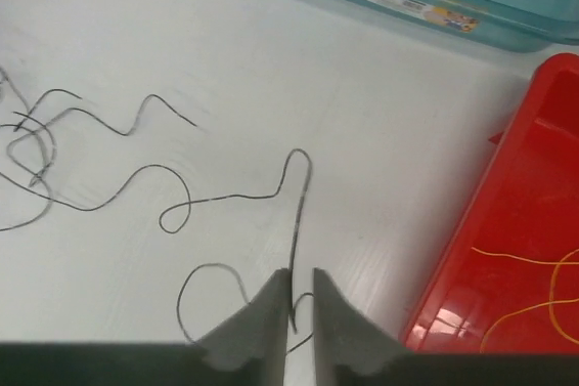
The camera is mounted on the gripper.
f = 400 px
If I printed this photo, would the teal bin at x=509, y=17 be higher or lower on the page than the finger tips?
higher
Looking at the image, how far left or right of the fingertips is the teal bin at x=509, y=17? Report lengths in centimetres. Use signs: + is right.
16.5
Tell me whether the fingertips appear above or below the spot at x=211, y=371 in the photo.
above
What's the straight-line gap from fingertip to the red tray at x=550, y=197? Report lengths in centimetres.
32.9
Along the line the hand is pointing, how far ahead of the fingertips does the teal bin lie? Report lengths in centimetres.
25.2
